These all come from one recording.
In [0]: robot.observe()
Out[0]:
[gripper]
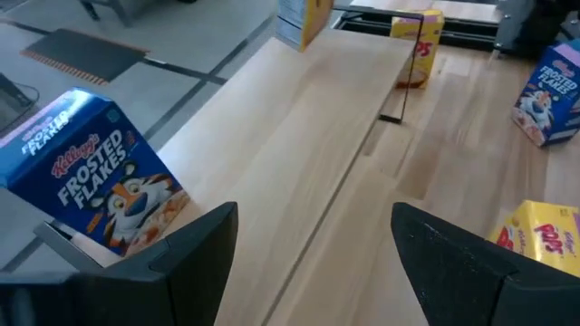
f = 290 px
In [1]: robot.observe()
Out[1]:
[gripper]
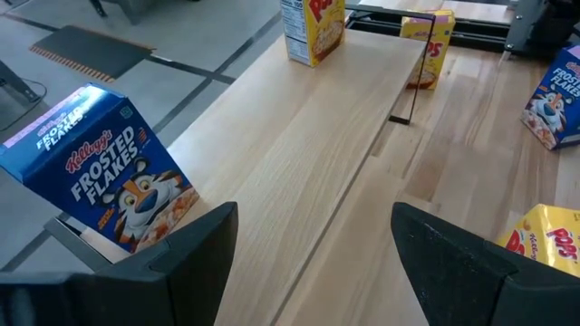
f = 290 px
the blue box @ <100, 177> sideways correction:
132 mm left
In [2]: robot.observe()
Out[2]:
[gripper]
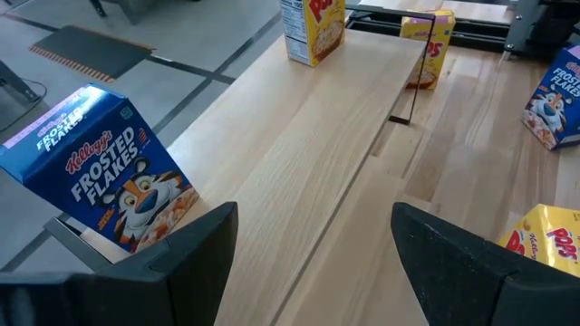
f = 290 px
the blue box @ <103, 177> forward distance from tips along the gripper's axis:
76 mm
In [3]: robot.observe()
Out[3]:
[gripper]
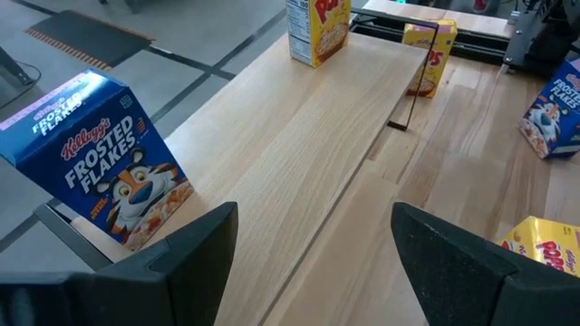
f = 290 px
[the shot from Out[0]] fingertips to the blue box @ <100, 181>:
159 mm
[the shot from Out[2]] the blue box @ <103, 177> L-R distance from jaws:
131 mm left
